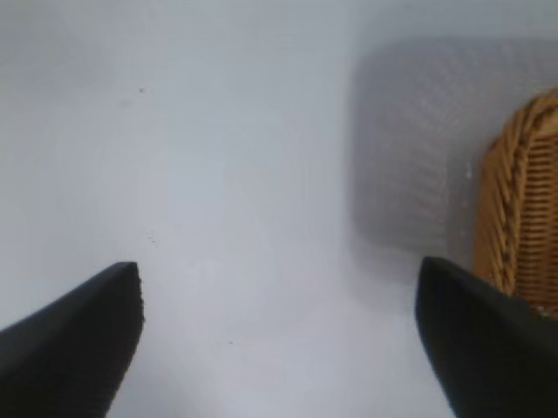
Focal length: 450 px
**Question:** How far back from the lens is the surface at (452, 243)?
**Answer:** 32.7 cm

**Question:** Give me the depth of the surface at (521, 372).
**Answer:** 7.7 cm

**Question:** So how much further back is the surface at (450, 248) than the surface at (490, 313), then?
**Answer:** 23.9 cm

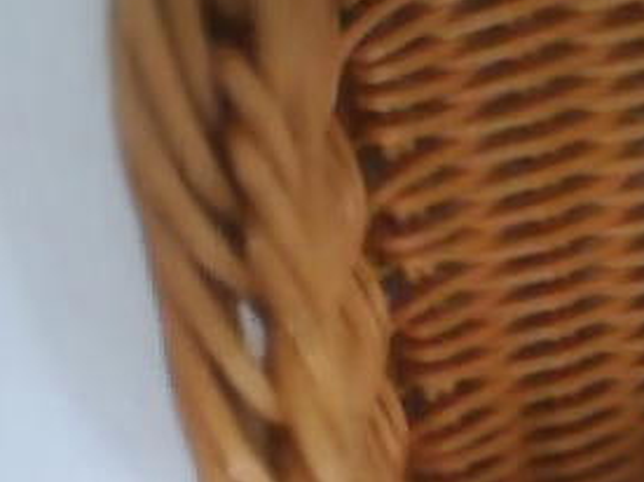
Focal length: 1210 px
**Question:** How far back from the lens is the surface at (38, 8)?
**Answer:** 18.0 cm

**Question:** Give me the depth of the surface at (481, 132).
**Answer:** 18.5 cm

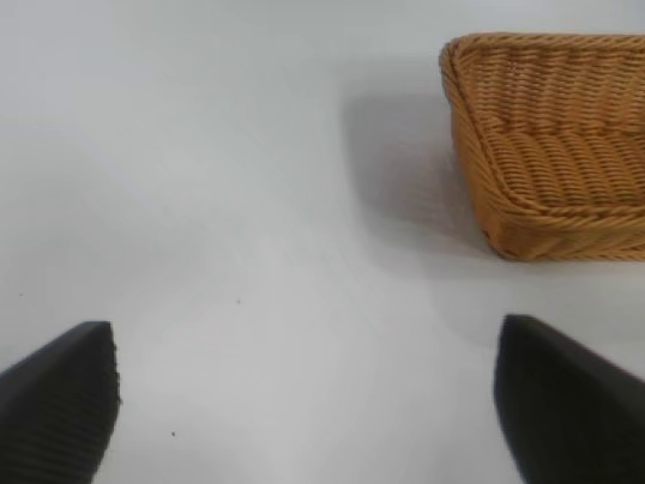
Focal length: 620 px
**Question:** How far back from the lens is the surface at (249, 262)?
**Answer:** 43.8 cm

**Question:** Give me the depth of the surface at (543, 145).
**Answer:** 52.2 cm

